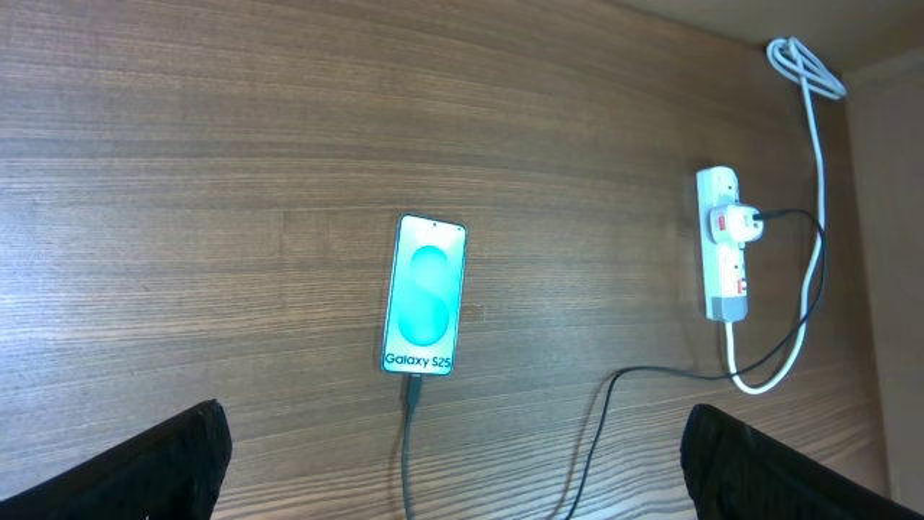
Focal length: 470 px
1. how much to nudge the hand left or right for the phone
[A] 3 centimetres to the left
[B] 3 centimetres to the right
[A] 3 centimetres to the left
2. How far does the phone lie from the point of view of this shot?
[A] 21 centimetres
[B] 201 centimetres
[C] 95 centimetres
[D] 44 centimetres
[D] 44 centimetres
